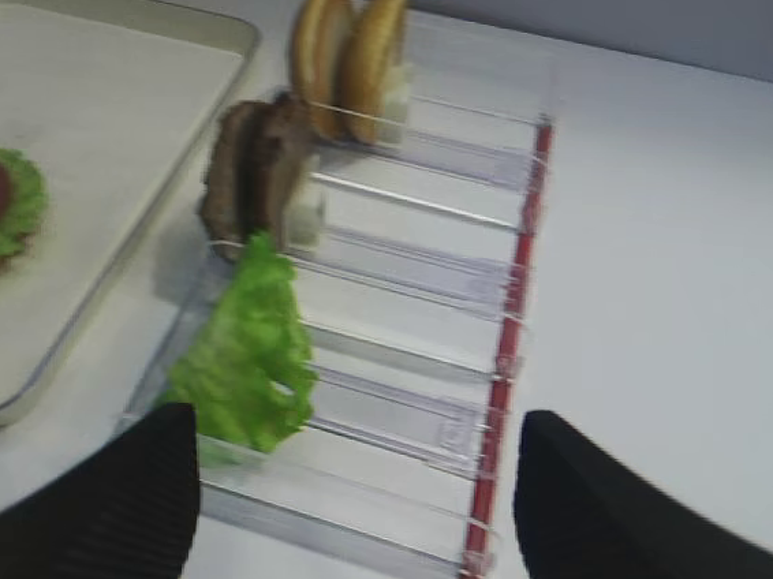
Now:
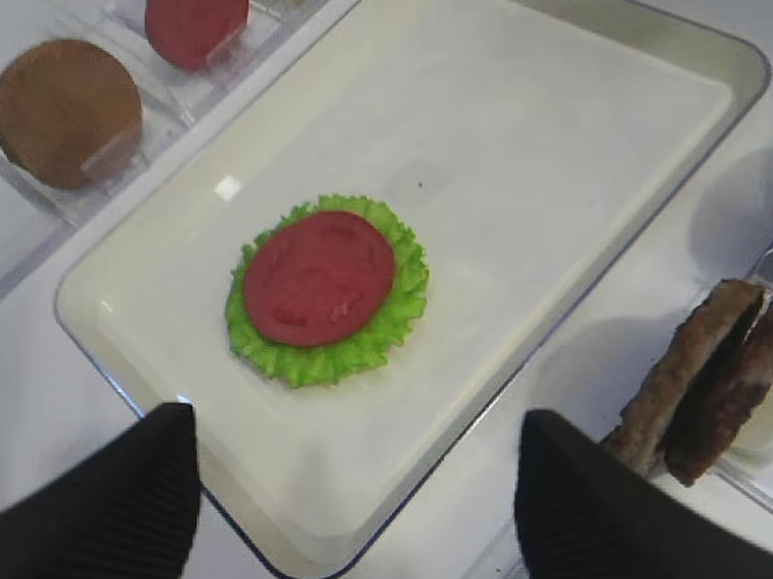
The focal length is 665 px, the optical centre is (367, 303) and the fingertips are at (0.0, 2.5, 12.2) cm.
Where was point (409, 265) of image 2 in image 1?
[22, 174]
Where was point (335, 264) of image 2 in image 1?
out of view
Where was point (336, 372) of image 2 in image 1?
out of view
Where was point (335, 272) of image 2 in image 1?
out of view
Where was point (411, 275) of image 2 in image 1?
[27, 180]
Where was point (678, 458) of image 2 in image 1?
[251, 215]
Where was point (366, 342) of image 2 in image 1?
out of view
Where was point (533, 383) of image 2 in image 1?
[157, 249]
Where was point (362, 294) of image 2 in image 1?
out of view
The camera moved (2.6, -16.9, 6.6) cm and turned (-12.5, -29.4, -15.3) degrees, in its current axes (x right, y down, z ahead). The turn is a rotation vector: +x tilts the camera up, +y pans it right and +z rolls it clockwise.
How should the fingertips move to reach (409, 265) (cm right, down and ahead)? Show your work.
Same point in image 1: (22, 174)
Lens distortion: small
Corrected for the turn = (22, 174) rotated by (12.5, 29.4, 15.3) degrees = (440, -6)
Disparity in y = -6 − 265 = -271 px
Pixels from centre = -6 − 303 = -309 px
Depth = (focal length × move down − pixels from centre × move ahead) / disparity = (665 × (-16.9) − (-309) × 6.6) / (-271) = (-11238.5 − (-2039.4)) / (-271) = -9199.1 / (-271) = 33.9 cm
Right of the camera = (x − centre x) × depth / focal length = (409 − 367) × 33.9 / 665 = 2.1 cm
Down from the camera = (y − centre y) × depth / focal length = (265 − 303) × 33.9 / 665 = -1.9 cm
From the fingertips = (right, down, depth) − fingertips = (2.1, -1.9, 33.9) − (0.0, 2.5, 12.2) = (2.1, -4.4, 21.7) cm
Would closing now pinch that exact spot? no
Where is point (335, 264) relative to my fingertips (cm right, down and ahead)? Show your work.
Same point in image 1: out of view, so can't triangulate
Estimated depth ≈ 35.4 cm
Right of the camera = (x − centre x) × depth / focal length = (335 − 367) × 35.4 / 665 = -1.7 cm
Down from the camera = (y − centre y) × depth / focal length = (264 − 303) × 35.4 / 665 = -2.1 cm
From the fingertips = (right, down, depth) − fingertips = (-1.7, -2.1, 35.4) − (0.0, 2.5, 12.2) = (-1.7, -4.6, 23.2) cm
Would closing now pinch that exact spot? no
